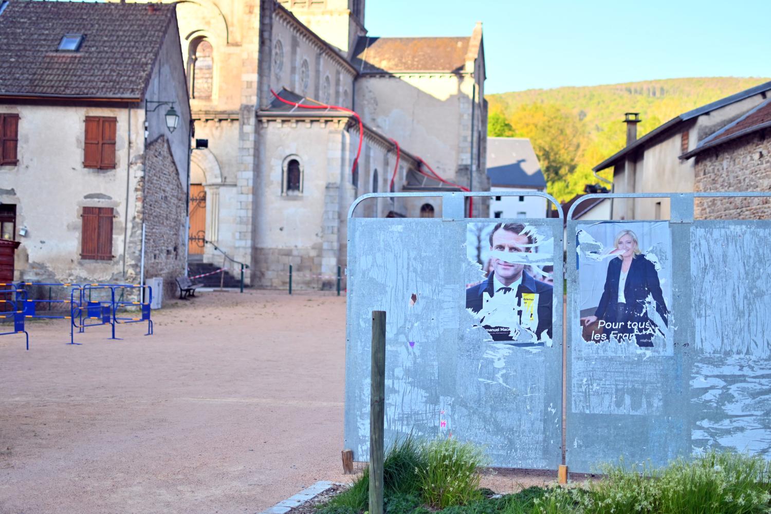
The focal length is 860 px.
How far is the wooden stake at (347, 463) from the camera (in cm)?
646.1
